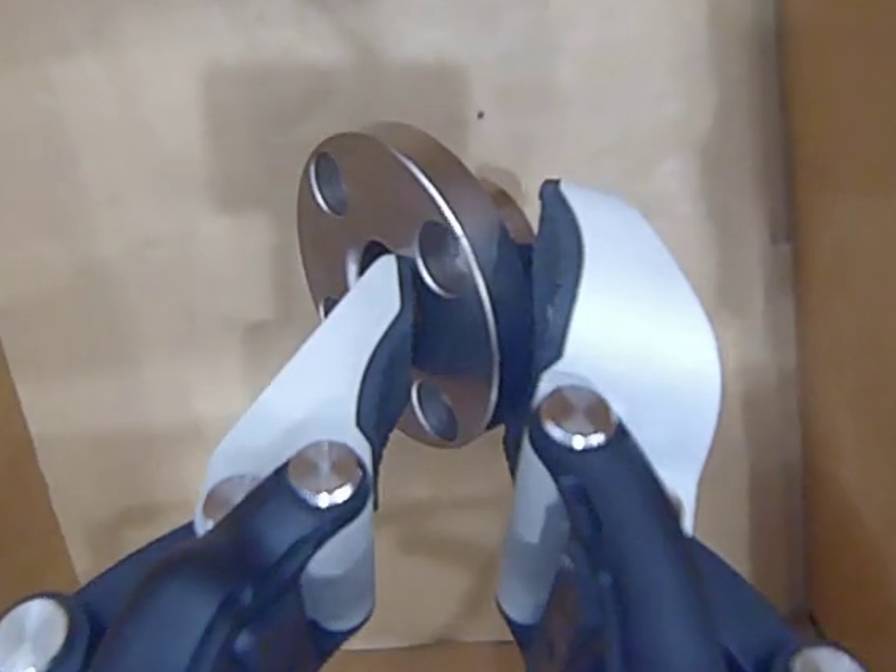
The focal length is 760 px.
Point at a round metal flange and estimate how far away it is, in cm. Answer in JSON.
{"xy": [381, 193], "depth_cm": 13.2}
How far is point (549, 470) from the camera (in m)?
0.09
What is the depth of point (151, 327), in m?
0.21
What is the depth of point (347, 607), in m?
0.09
